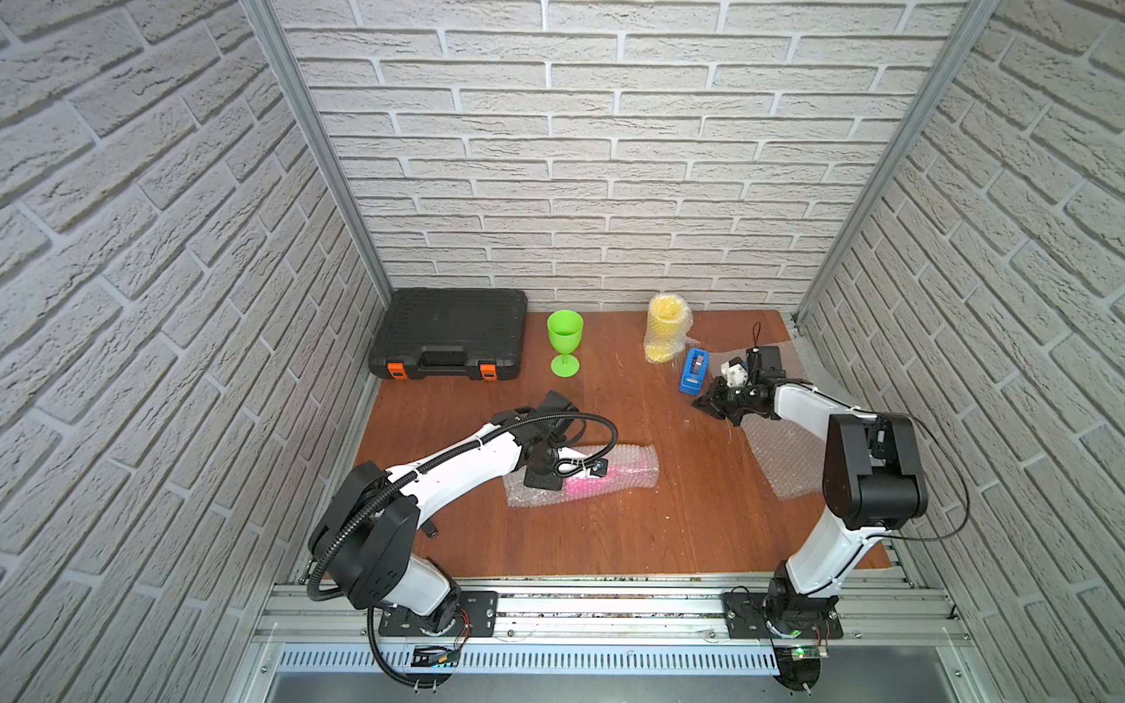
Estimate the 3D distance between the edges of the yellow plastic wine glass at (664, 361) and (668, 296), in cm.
17.4
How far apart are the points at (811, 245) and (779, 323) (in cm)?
23.2
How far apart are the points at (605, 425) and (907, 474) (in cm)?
38.0
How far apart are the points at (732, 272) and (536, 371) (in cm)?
59.8
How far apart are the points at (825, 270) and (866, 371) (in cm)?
28.9
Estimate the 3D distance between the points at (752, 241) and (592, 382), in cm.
54.7
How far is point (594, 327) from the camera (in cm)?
120.6
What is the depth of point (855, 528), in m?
0.521
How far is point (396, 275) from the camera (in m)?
1.170
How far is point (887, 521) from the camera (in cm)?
52.7
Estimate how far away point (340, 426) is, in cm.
99.2
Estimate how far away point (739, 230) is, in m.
1.063
